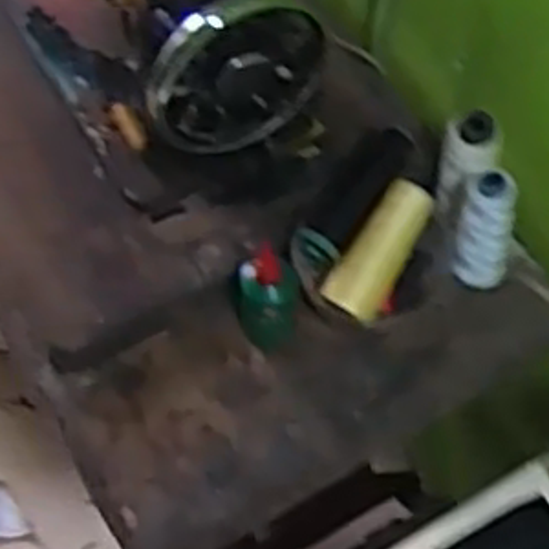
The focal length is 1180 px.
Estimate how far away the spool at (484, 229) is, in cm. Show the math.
Endpoints: (492, 169), (479, 290)
Actual span ≈ 9.5 cm
Span in pixels = √((492 − 479)² + (290 − 169)²) = 122 px
Depth = focal length × actual span / span in pixels = 1180 × 9.5 / 122 = 91.9 cm
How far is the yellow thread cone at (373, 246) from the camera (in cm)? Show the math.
Endpoints: (420, 185), (342, 314)
Actual span ≈ 11.5 cm
Span in pixels = √((420 − 342)² + (314 − 185)²) = 151 px
Depth = focal length × actual span / span in pixels = 1180 × 11.5 / 151 = 89.9 cm
